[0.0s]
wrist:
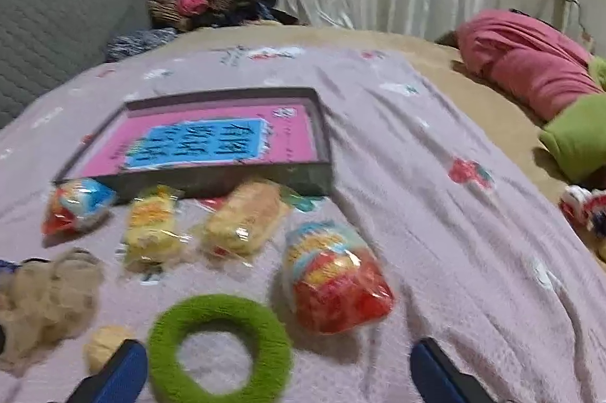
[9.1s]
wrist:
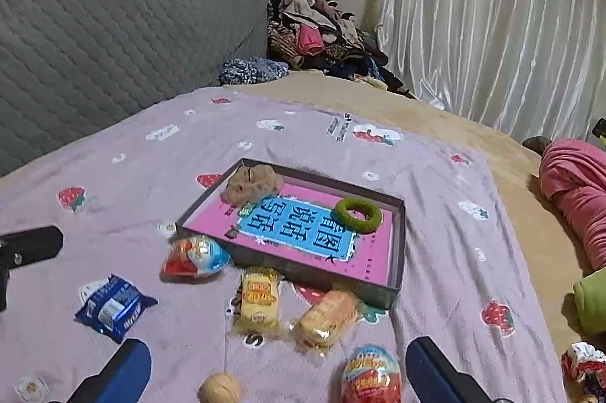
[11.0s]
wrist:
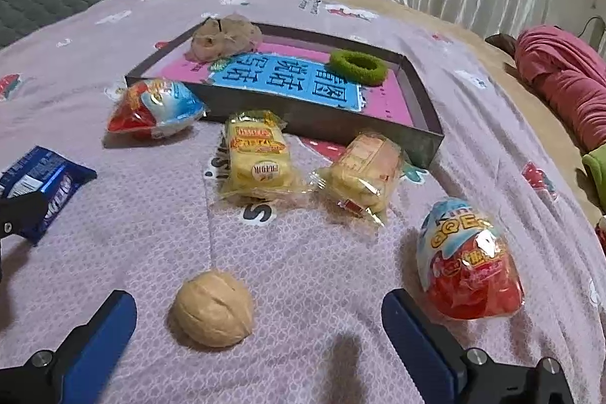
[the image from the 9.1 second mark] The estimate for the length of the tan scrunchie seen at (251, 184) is 98 mm.
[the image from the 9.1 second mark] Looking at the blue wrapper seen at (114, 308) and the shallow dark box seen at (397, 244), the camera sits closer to the blue wrapper.
